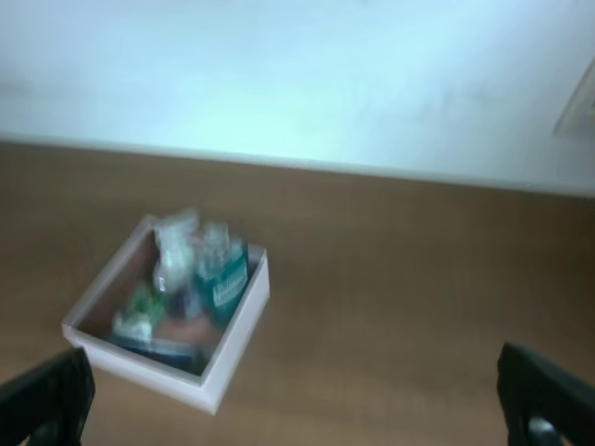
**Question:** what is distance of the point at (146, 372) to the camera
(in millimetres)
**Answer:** 466mm

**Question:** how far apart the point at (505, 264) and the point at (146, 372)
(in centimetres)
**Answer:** 56cm

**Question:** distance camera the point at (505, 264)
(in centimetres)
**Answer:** 66cm

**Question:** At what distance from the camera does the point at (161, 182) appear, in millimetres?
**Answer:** 785mm

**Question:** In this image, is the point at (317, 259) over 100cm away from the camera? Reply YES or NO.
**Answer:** NO

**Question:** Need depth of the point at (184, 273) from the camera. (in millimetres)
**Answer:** 506mm

